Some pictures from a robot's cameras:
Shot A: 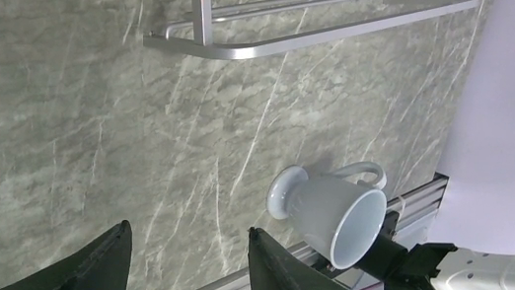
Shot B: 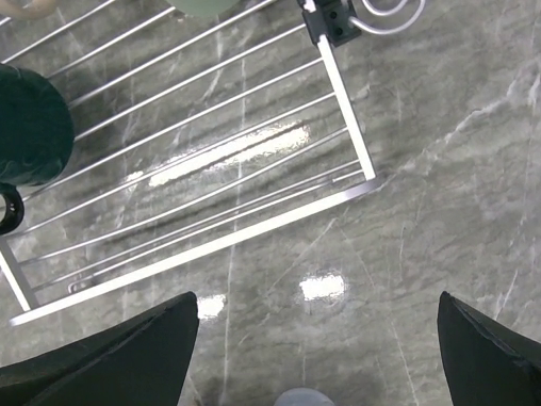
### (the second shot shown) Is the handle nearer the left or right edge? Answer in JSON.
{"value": "left"}

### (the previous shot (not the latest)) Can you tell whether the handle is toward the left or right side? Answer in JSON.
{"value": "right"}

